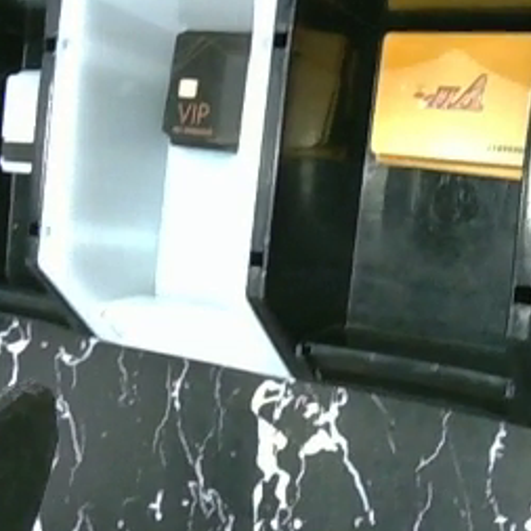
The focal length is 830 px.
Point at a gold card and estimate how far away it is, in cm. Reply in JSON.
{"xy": [452, 89], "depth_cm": 36.2}
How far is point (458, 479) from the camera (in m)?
0.385
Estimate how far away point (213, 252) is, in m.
0.445
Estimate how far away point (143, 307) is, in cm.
42.2
